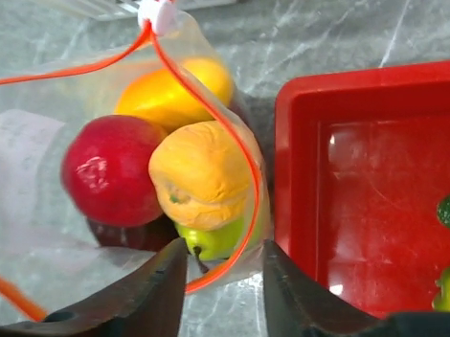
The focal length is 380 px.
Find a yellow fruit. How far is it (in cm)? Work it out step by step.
Location: (197, 168)
Opposite edges: (184, 126), (219, 227)
Size in pixels = √((219 − 184)² + (227 − 126)²) = 107 px
Actual size ≈ 5.8 cm
Distance from the camera = focal length × actual size ÷ size in pixels = 380 × 5.8 ÷ 107 = 20.6 cm
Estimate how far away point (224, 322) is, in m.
0.394
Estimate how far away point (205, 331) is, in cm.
40.4
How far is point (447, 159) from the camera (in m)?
0.303
